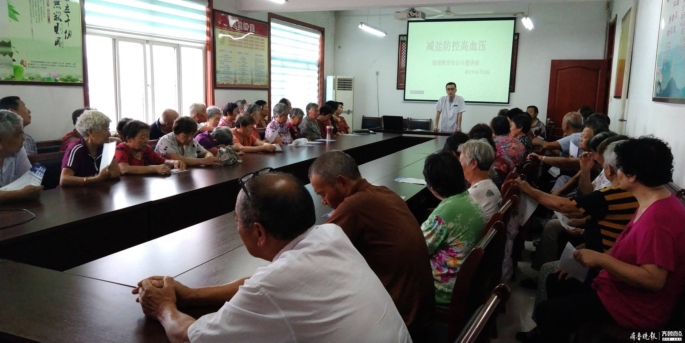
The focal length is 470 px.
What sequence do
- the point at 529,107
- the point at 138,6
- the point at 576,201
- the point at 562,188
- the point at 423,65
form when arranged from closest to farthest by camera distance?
1. the point at 576,201
2. the point at 562,188
3. the point at 138,6
4. the point at 529,107
5. the point at 423,65

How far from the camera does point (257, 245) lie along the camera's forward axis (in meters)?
1.12

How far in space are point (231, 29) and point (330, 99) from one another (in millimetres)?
3499

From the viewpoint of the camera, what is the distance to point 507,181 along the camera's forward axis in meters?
2.55

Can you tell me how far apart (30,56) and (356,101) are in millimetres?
7171

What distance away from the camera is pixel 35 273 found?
1.54m

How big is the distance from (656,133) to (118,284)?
3.84m

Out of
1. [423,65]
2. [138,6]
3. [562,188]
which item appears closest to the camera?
[562,188]

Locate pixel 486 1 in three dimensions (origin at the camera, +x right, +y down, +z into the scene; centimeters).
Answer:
(200, -236, 647)

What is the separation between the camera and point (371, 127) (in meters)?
10.4

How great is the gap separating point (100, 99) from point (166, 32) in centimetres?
137

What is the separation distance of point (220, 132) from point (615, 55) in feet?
20.6

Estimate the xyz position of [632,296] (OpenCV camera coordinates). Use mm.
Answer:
(1069, 461, 1723)

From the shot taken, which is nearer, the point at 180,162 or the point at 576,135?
the point at 180,162

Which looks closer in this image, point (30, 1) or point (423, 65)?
point (30, 1)

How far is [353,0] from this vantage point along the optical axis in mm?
6902

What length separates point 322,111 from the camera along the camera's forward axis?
22.9 feet

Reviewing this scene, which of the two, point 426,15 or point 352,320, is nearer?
point 352,320

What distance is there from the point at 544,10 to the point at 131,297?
9590mm

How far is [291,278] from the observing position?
96 cm

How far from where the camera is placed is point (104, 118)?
3064 millimetres

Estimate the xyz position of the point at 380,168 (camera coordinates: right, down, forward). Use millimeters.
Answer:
(343, -25, 4160)

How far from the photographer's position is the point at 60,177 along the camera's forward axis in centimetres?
333
